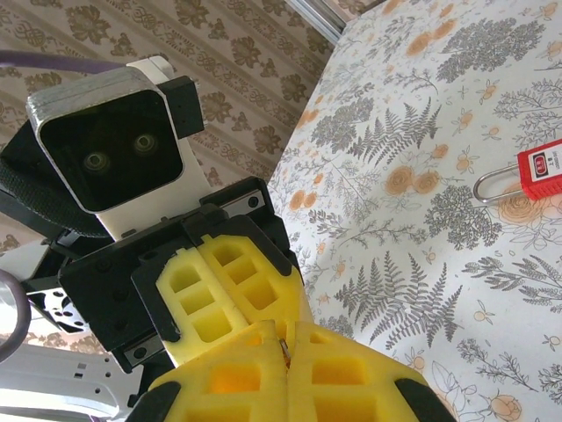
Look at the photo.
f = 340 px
Prompt: Suppose a toy car drives from the red padlock at column 540, row 171 straight to the photo's left side. Does it have to cross the middle of the photo?
Response: yes

Prompt: Suppose the key at column 284, row 348 leans over sideways onto the red padlock at column 540, row 171. Which side of the key at column 284, row 348 should be propped, right or left, camera's view?
Response: right

Prompt: If a grayscale depth render shows close things white and distant things black, which would be whiter, the red padlock at column 540, row 171 or the key at column 284, row 348?
Response: the key

